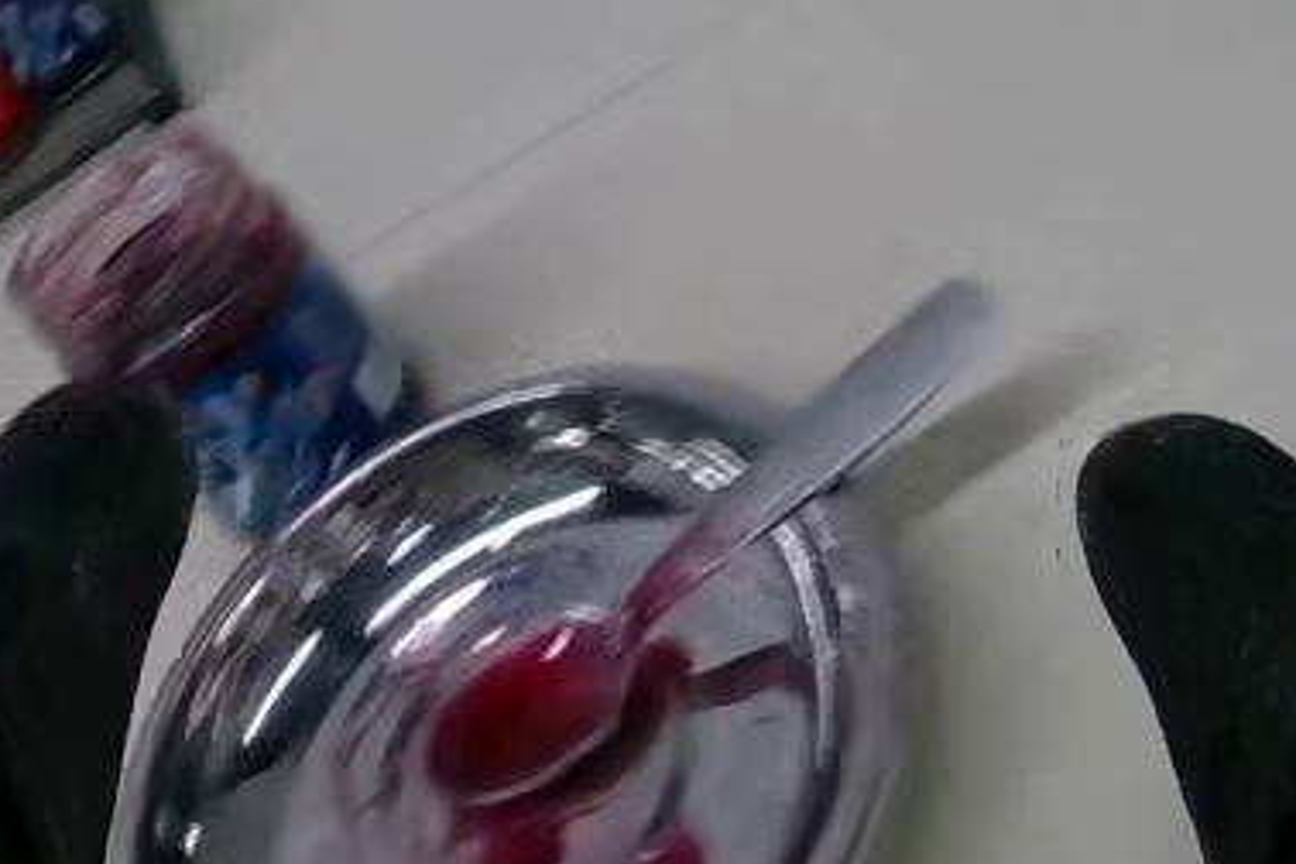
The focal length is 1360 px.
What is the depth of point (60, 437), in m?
0.093
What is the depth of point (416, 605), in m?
0.275
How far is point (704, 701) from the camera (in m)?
0.218
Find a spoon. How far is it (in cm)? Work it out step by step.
Position in the image: (536, 708)
Opposite edges: (444, 790), (989, 314)
Size in the image = √((989 − 444)² + (790 − 314)²) = 724 px
Physical size ≈ 12.9 cm
Depth = focal length × physical size ÷ size in the image = 1360 × 12.9 ÷ 724 = 24.2 cm
